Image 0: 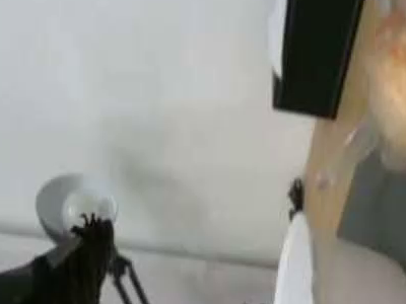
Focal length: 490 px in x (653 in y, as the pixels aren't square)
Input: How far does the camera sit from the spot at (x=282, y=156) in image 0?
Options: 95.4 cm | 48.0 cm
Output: 95.4 cm
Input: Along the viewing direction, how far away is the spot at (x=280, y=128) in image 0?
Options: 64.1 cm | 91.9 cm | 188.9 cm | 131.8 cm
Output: 91.9 cm
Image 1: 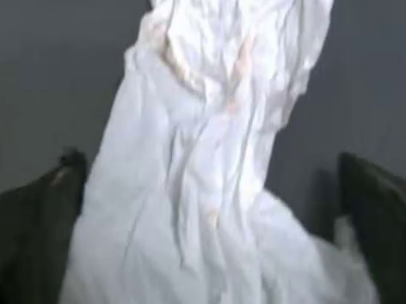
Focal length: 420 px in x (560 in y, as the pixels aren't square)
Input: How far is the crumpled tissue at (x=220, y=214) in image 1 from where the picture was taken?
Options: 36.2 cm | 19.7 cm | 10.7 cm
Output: 10.7 cm
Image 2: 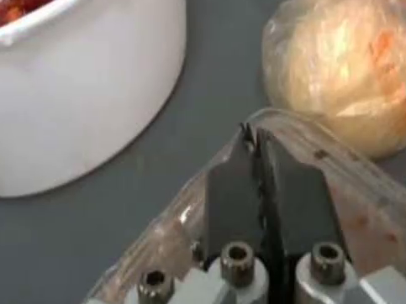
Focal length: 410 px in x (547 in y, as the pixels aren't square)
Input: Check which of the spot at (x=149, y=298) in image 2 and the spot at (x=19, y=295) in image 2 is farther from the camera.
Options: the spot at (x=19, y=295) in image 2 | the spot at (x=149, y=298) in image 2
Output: the spot at (x=19, y=295) in image 2
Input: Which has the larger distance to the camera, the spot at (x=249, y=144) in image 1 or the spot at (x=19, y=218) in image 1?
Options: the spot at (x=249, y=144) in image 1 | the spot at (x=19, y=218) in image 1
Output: the spot at (x=249, y=144) in image 1
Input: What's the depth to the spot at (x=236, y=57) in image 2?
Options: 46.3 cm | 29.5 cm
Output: 29.5 cm
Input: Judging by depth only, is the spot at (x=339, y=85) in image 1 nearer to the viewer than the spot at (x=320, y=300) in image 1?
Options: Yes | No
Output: No
